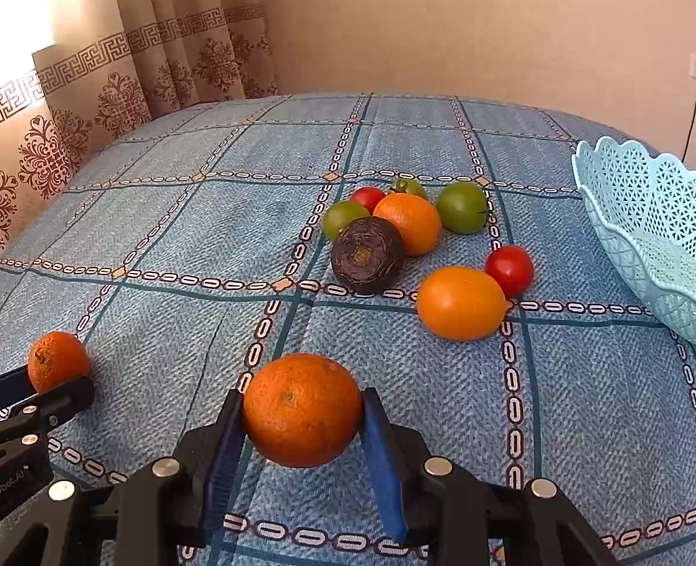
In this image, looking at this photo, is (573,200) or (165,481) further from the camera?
(573,200)

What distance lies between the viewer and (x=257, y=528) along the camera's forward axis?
0.11 m

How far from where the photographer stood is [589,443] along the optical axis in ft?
0.41

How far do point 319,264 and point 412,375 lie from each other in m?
0.09

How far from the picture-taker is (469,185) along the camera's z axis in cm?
22.3

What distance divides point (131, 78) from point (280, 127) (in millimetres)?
361

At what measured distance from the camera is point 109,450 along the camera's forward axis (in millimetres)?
133

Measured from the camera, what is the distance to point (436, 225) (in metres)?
0.20

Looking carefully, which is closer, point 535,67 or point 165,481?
point 165,481

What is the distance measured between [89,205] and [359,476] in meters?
0.36

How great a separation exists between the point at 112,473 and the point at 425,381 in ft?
0.51

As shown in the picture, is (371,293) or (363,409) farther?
(371,293)

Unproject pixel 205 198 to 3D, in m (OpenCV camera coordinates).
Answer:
(-0.117, -0.072, 0.279)

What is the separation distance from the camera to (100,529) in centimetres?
5.1

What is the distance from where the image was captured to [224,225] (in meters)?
0.25

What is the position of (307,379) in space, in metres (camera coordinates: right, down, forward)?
(-0.012, 0.029, 0.105)

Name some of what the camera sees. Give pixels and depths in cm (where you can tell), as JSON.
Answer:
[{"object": "red tomato", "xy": [510, 269], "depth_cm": 18.1}, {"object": "dark brown fruit", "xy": [365, 253], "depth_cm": 19.1}, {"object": "pale blue lattice basket", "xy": [681, 253]}]

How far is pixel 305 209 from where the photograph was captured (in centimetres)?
26.3
